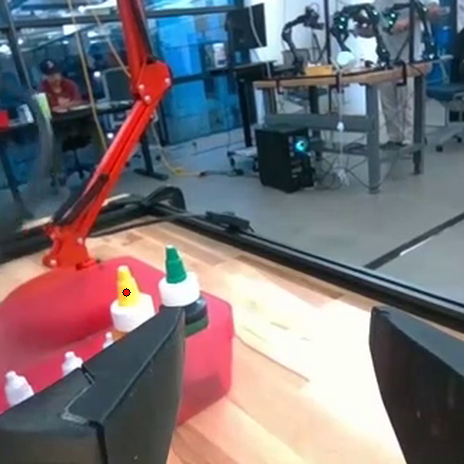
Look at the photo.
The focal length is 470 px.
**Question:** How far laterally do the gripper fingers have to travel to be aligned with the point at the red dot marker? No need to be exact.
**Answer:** Looks like 9 cm to the left.

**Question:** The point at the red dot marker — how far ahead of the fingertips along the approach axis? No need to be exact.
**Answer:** Still 18 cm.

